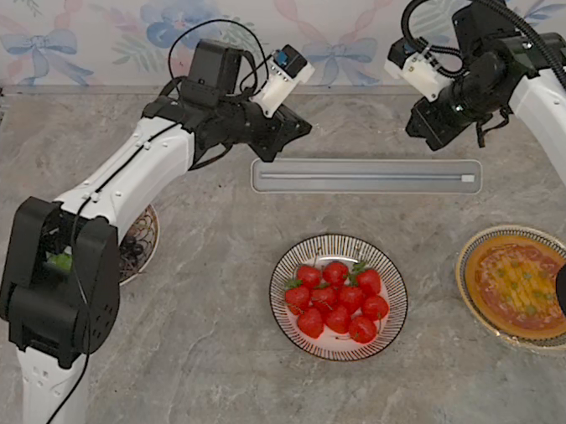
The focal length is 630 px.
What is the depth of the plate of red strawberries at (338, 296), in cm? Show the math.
Opposite edges: (292, 250), (384, 342)
True span ~ 19.2 cm
Span in pixels = sqrt((384 - 292)**2 + (342 - 250)**2) = 130 px
Distance from the camera = focal length * true span / span in pixels = 630 * 19.2 / 130 = 93.0 cm
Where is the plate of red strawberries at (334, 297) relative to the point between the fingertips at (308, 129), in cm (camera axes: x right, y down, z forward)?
3.9, 24.7, 0.7
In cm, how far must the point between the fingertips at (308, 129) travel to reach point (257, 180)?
11.7
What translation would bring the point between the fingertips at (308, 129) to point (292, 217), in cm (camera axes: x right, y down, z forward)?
-1.5, 14.3, 13.8
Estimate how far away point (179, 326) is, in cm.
93.4
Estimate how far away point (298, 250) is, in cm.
97.5
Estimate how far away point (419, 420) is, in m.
0.848
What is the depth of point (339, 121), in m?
1.194
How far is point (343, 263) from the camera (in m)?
0.965
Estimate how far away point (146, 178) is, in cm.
61.9
